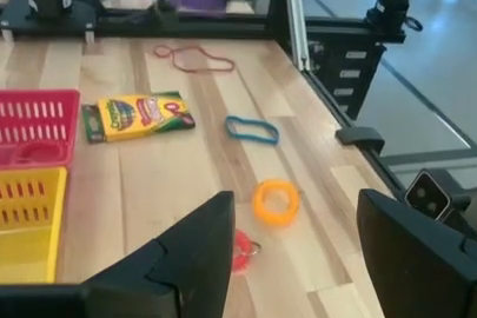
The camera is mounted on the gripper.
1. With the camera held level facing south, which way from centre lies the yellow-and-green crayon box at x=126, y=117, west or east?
east
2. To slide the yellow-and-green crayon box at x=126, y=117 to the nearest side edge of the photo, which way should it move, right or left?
left
